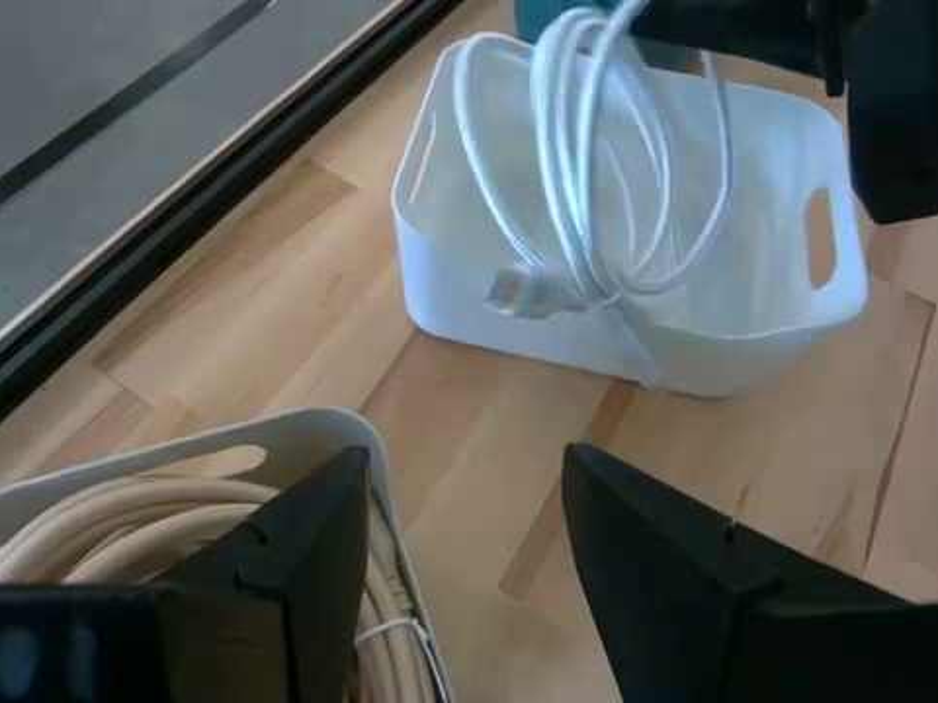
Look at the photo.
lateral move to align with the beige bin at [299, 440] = Left by 4.8 cm
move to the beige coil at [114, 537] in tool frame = Left by 9.4 cm; down by 5.3 cm; forward by 5.3 cm
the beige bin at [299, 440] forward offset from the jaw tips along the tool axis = 9.7 cm
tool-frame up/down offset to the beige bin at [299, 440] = Down by 4.5 cm
